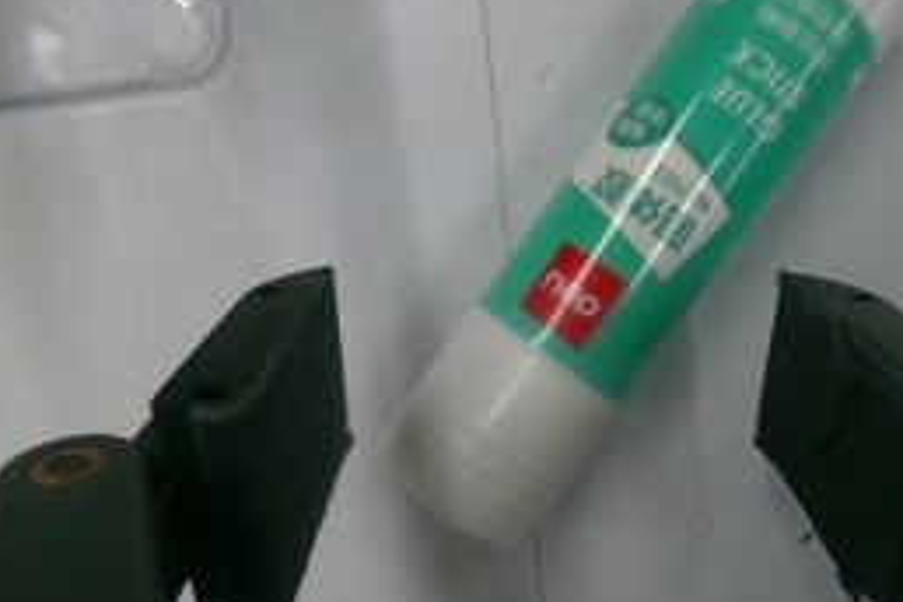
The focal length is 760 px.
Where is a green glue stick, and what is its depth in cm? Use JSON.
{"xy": [764, 57], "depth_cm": 9.3}
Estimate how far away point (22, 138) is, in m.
0.128
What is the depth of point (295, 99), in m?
0.123
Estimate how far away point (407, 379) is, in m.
0.125
